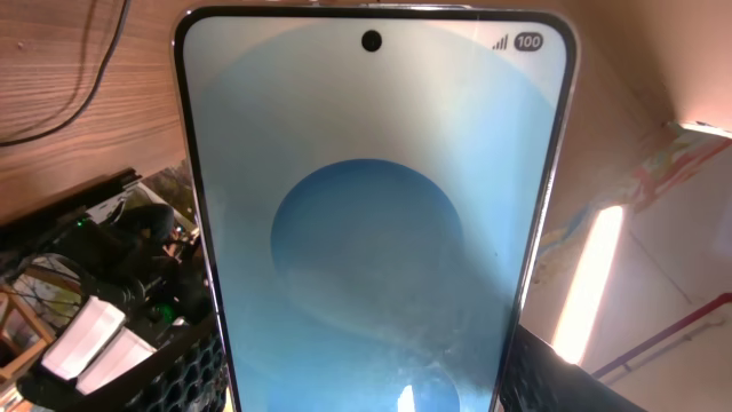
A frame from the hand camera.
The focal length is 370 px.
What's the distance between the spot at pixel (247, 304) and the spot at pixel (661, 307)?
A: 298 cm
B: 710 cm
C: 460 cm
D: 193 cm
-> A
The spot at pixel (661, 307) nearer to the lens than the spot at pixel (164, 135)?
A: Yes
B: No
-> B
What distance is the spot at pixel (247, 304) from the camera at?
A: 8 cm
B: 18 cm
-> A
Please determine whether the spot at pixel (352, 211) is closer to the camera than the spot at pixel (580, 197).
A: No
B: Yes
-> B
What is the distance between the spot at pixel (215, 107) and the spot at pixel (211, 390), measured point to point?
A: 11 cm
B: 6 cm
-> B
Any idea how far the spot at pixel (164, 135) is from the spot at pixel (352, 211)?
A: 39 cm
B: 62 cm
-> B
Check whether the distance from the camera to the spot at pixel (215, 107) exceeds 3.4 cm.
A: No
B: Yes
-> B
Please tell me the depth of the spot at pixel (211, 390) as seen from the camera.
A: 24 cm
B: 9 cm
C: 41 cm
D: 14 cm
-> B
